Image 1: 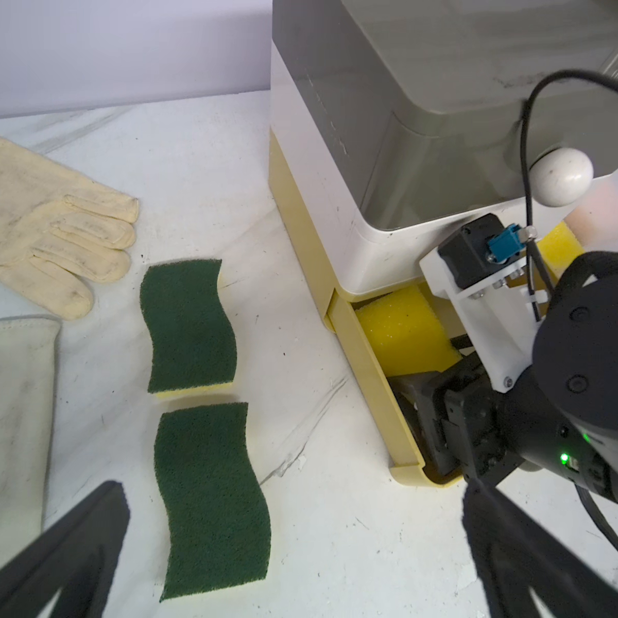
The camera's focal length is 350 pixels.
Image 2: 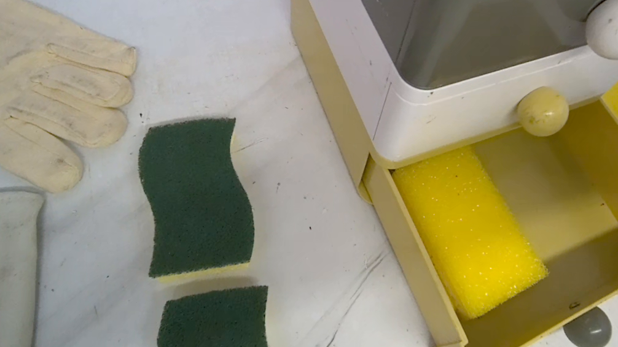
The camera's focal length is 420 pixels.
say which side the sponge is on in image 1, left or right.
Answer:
left
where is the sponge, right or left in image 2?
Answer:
left
